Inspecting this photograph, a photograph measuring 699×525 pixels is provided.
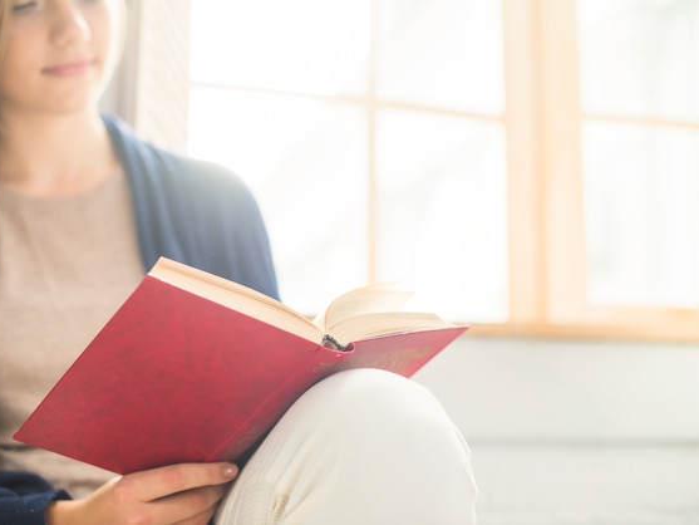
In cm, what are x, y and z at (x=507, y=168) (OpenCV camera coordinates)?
(40, -24, 184)

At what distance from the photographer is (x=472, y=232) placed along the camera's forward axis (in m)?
2.04

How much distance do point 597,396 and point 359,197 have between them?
0.79 m

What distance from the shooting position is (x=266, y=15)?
1.86 metres

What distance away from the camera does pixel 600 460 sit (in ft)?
4.51

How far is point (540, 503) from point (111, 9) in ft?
3.56

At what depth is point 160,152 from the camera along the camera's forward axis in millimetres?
1061

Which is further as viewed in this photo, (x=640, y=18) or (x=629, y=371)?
(x=640, y=18)

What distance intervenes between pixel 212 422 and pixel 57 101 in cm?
56

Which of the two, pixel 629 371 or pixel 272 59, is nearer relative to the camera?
pixel 629 371

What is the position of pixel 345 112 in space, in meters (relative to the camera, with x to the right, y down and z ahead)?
(-0.01, -0.38, 1.85)

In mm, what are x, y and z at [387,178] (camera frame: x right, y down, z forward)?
(105, -232, 2010)

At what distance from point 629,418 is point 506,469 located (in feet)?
0.93

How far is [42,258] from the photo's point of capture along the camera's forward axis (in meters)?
0.94

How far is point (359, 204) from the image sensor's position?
6.13 feet

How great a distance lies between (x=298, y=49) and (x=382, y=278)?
0.63 metres

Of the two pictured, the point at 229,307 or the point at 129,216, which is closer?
the point at 229,307

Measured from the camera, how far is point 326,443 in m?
0.54

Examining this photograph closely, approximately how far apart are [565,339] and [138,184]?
0.86 metres

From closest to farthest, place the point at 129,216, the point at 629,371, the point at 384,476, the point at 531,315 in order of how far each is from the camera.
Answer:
the point at 384,476, the point at 129,216, the point at 629,371, the point at 531,315

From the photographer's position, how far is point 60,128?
999 millimetres

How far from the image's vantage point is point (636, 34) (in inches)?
86.6

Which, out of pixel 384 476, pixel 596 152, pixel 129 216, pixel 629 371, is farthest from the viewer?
pixel 596 152
